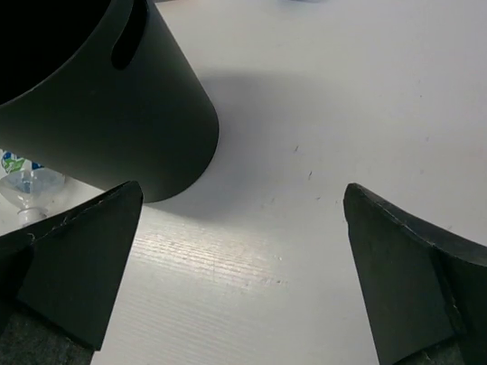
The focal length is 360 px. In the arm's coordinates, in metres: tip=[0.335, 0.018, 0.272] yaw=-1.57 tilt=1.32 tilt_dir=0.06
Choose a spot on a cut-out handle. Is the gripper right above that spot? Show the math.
Cut-out handle: at (126, 44)
Where the gripper would land: (301, 265)
Offset right in the picture ≈ -0.101 m
Offset up in the picture ≈ 0.132 m
Picture right, in the arm's axes = (cos(yaw), sin(yaw)) = (cos(-1.57), sin(-1.57)) = (0.001, -1.000)
Picture up, in the arm's axes = (-sin(yaw), cos(yaw)) = (1.000, 0.001)
Move = offset right × picture right + offset up × picture up = -0.101 × (0.001, -1.000) + 0.132 × (1.000, 0.001) = (0.132, 0.101) m
New position = tip + move = (0.335, 0.018) + (0.132, 0.101) = (0.467, 0.119) m
Length of the move = √(0.132² + 0.101²) = 0.166 m
Lined up (within 0.02 m)? 0.166 ≥ 0.02, so no
